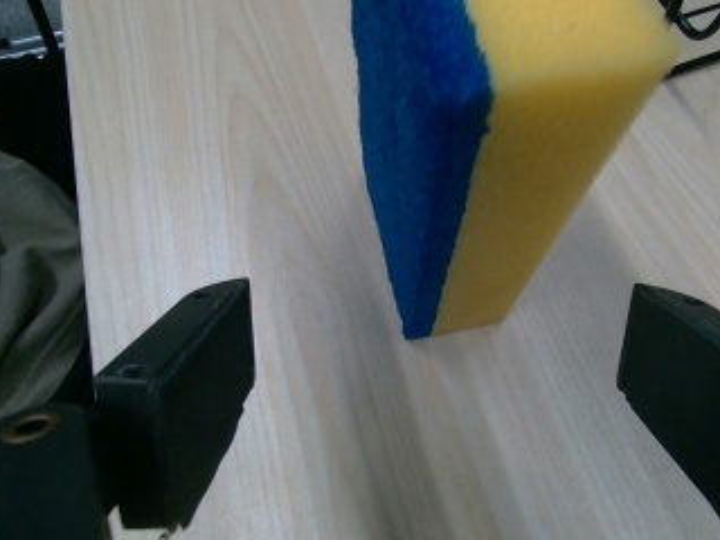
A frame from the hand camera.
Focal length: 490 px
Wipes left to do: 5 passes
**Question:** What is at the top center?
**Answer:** It is a sponge with a blue side and a yellow side.

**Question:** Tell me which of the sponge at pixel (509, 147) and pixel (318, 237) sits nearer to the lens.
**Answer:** The sponge at pixel (509, 147).

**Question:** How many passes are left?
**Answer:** There are 5 passes left.

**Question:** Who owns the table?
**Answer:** The photo can't show who owns the table.

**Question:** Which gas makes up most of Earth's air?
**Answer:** Nitrogen makes up most of Earth's air.

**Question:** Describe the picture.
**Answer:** A blue and yellow sponge stands on a light wood-grain surface between two black gripper fingers, with some grayish fabric at the left edge.

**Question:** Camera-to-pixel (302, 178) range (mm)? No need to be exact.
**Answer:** 187 millimetres.

